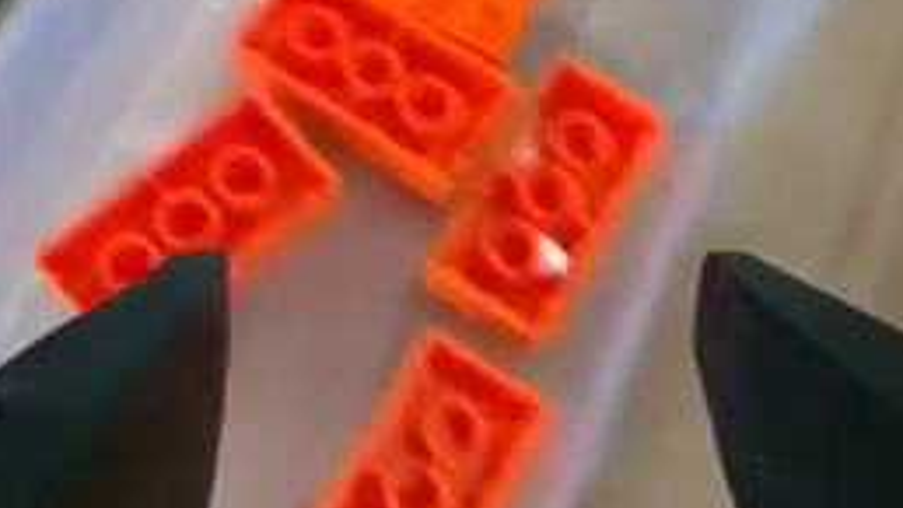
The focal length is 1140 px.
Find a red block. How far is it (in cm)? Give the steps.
Pixel: (407, 96)
Endpoints: (264, 3), (478, 144)
Apparent size = √((478 − 264)² + (144 − 3)²) = 256 px
True size ≈ 6.2 cm
Depth = focal length × true size / apparent size = 1140 × 6.2 / 256 = 27.6 cm
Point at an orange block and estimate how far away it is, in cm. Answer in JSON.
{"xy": [414, 502], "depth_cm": 23.8}
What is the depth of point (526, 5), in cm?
27.8
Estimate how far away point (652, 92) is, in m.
0.298
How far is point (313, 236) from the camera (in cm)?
27.3
